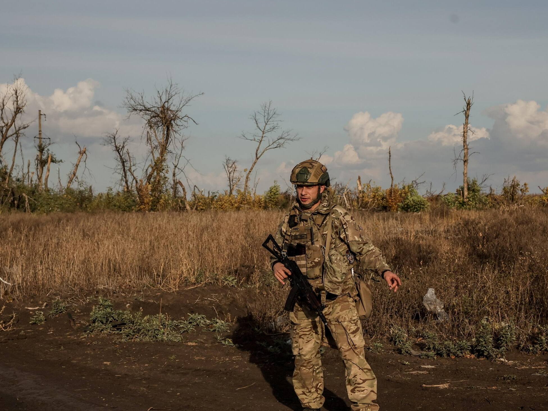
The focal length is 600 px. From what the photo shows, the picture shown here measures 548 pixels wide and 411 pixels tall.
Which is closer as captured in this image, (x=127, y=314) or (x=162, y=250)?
(x=127, y=314)

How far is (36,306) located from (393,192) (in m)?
16.2

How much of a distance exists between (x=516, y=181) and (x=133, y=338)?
17.3 m

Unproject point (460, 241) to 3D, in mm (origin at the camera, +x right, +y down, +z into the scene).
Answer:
(3528, 687, 11320)

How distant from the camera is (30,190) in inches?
1077

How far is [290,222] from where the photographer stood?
4.44 meters

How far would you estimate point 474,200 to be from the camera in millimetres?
22999

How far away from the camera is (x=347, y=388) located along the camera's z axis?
4.14 m

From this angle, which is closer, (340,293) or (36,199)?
(340,293)

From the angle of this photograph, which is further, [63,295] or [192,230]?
[192,230]

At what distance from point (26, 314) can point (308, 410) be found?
232 inches

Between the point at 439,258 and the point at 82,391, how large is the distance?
244 inches

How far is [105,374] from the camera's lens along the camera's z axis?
5993 millimetres

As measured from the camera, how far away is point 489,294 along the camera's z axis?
746 centimetres

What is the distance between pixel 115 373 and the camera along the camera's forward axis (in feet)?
19.9

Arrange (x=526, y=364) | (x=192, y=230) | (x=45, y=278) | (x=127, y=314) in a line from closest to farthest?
(x=526, y=364) < (x=127, y=314) < (x=45, y=278) < (x=192, y=230)

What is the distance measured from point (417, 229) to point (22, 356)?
915cm

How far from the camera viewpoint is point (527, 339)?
260 inches

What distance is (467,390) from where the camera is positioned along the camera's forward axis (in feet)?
17.0

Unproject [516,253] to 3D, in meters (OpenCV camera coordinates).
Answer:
(3.91, 0.77, 9.65)

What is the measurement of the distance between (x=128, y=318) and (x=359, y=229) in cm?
462

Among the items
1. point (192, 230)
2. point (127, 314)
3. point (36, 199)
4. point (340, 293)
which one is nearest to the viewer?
point (340, 293)

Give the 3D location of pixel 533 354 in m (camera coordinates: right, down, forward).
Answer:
(2.75, 1.58, 6.33)
